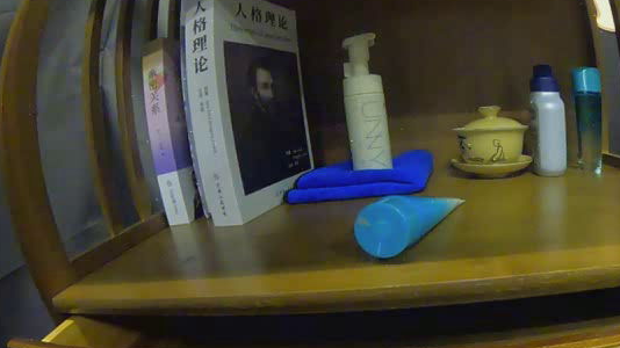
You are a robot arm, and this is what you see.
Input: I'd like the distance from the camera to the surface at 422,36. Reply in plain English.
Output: The camera is 0.48 m from the surface at 422,36.
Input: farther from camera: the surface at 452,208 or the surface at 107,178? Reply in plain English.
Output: It's the surface at 107,178.
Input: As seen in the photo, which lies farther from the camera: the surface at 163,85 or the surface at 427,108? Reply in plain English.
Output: The surface at 427,108, it's more distant.
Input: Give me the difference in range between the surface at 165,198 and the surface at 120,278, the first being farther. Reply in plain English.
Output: Roughly 0.14 m.
